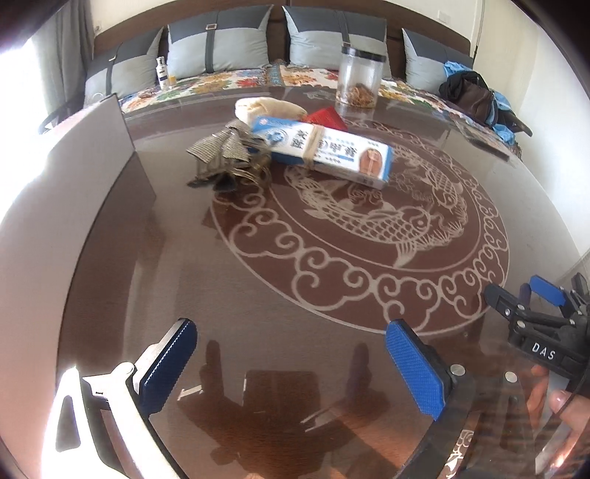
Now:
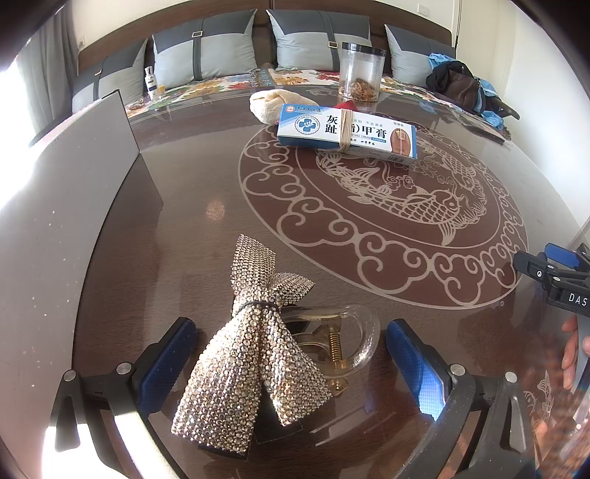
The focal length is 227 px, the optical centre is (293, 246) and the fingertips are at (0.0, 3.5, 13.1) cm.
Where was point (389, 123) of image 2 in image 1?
[362, 142]
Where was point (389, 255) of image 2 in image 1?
[328, 272]
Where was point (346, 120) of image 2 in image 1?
[314, 136]
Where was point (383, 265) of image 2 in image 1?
[319, 282]
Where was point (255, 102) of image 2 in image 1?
[239, 108]
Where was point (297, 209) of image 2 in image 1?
[252, 220]
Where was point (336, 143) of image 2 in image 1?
[299, 158]
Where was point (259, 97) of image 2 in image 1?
[243, 104]
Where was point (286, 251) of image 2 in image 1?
[231, 260]
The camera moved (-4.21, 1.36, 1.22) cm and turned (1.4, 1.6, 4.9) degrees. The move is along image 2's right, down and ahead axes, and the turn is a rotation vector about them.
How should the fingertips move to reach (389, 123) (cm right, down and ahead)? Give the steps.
In image 1: (362, 142)
Lens distortion: too large to triangulate
Estimated depth: about 18.7 cm
Right of the camera: about 9.5 cm
Down from the camera: about -12.2 cm
From the fingertips = (right, down, depth) - fingertips = (9.5, -12.2, 18.7) - (0.0, 3.5, 13.1) = (9.5, -15.7, 5.6) cm
Between the fingers? no
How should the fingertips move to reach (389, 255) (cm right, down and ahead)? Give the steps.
In image 1: (328, 272)
Lens distortion: too large to triangulate
Estimated depth: about 14.1 cm
Right of the camera: about 6.3 cm
Down from the camera: about 0.6 cm
From the fingertips = (right, down, depth) - fingertips = (6.3, 0.6, 14.1) - (0.0, 3.5, 13.1) = (6.3, -2.9, 1.0) cm
Between the fingers? no
